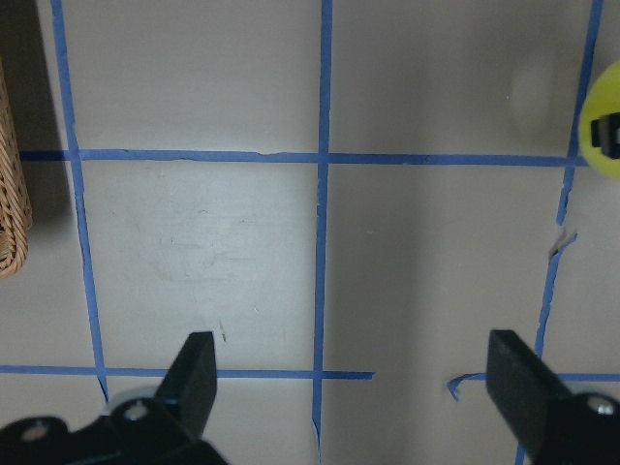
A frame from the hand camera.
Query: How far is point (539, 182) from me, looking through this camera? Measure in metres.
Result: Its depth is about 0.439 m.
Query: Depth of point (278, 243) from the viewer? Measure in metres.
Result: 0.455 m from the camera.
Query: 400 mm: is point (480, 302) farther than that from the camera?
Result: yes
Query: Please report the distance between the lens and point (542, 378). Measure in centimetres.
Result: Somewhere near 11.2 cm.
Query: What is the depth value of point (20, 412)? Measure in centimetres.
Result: About 50.8 cm from the camera.
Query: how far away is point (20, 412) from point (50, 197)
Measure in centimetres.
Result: Just about 25.8 cm.
